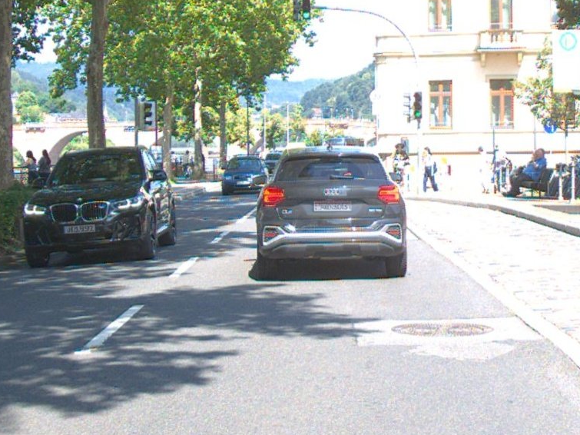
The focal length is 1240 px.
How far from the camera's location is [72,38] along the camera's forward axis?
6185 centimetres

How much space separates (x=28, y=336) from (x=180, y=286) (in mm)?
3362

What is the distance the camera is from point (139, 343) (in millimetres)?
10075

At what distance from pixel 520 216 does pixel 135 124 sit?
19369mm

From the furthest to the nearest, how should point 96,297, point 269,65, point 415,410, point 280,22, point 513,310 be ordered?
point 269,65, point 280,22, point 96,297, point 513,310, point 415,410

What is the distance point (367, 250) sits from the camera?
13.7m

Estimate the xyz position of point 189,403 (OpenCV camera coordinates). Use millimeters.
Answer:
(-607, 1076, 7643)

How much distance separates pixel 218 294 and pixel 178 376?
4.74 metres

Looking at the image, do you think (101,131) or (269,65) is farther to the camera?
(269,65)

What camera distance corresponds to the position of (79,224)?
18.4 metres

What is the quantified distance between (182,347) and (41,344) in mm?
1372

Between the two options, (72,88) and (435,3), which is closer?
(435,3)

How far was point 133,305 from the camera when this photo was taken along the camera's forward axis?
12675 mm

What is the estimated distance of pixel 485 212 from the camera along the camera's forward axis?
27.1 meters

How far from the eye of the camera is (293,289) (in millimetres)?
13575

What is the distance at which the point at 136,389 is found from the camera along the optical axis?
8104mm

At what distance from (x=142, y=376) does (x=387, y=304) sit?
12.7 ft

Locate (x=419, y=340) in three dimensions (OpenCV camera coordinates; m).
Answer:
(1.00, 0.90, 9.64)

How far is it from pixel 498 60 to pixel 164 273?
1588 inches

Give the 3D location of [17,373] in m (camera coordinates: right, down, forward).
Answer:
(-1.95, 1.06, 9.06)

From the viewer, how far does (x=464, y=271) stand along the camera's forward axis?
48.7 feet

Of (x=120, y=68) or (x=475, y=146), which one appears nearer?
(x=475, y=146)

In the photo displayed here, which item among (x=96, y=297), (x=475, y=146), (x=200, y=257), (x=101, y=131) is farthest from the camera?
(x=475, y=146)
